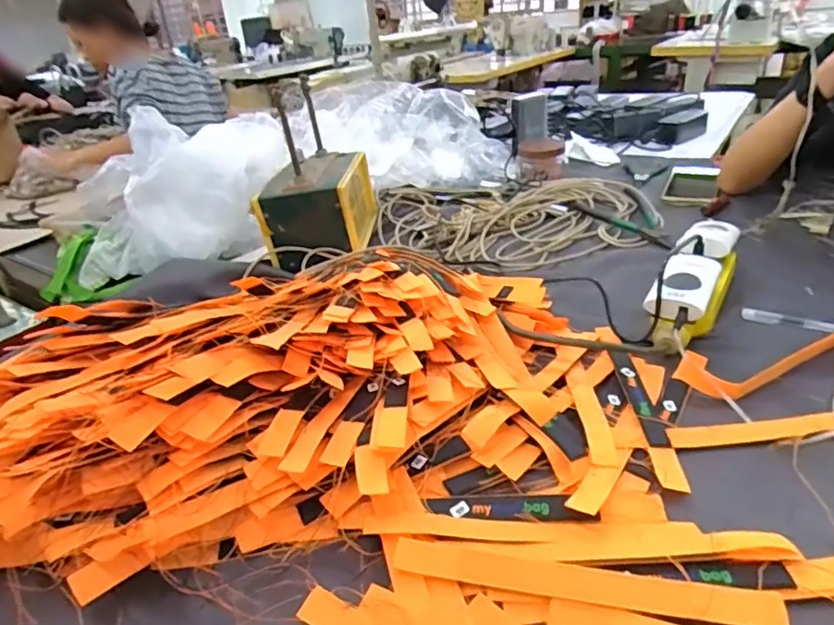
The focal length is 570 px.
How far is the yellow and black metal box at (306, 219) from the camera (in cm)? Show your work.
Edge pixels: (260, 228), (373, 188)
Physical size ≈ 18.0 cm
Apparent size = √((373 − 260)² + (228 − 188)²) = 120 px
Depth = focal length × physical size / apparent size = 570 × 18.0 / 120 = 85.5 cm
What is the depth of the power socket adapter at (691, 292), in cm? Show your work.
Edge pixels: (718, 220), (655, 345)
Physical size ≈ 15.1 cm
Apparent size = √((718 − 655)² + (345 − 220)²) = 140 px
Depth = focal length × physical size / apparent size = 570 × 15.1 / 140 = 61.5 cm
